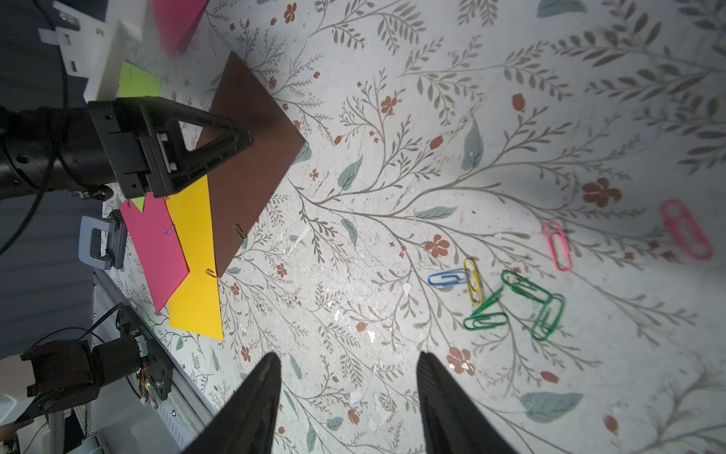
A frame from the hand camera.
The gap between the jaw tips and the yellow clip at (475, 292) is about 111 millimetres.
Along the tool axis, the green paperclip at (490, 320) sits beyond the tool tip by 60 millimetres.
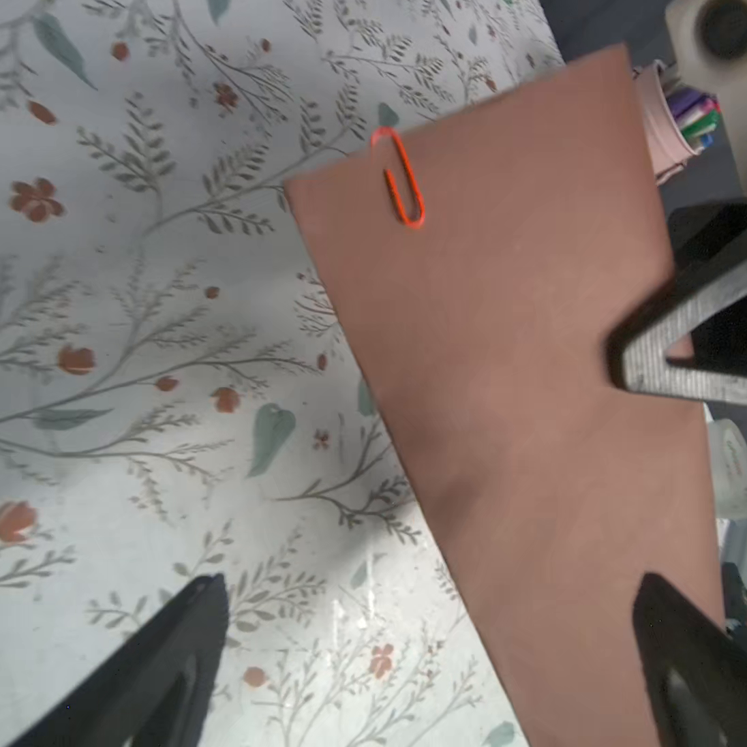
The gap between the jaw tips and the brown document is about 65 millimetres.
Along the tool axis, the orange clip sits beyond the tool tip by 56 millimetres.
